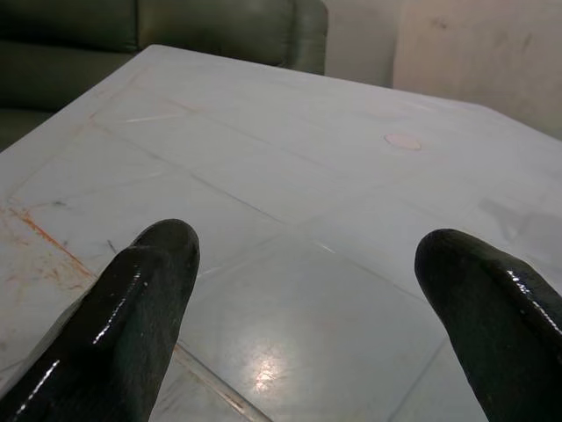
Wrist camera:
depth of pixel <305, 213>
approximately 10.4 in
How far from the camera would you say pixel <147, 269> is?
approximately 2.8 in
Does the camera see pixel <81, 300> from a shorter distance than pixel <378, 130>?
yes
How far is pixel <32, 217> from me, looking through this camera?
approximately 8.0 in
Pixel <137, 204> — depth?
approximately 9.2 in
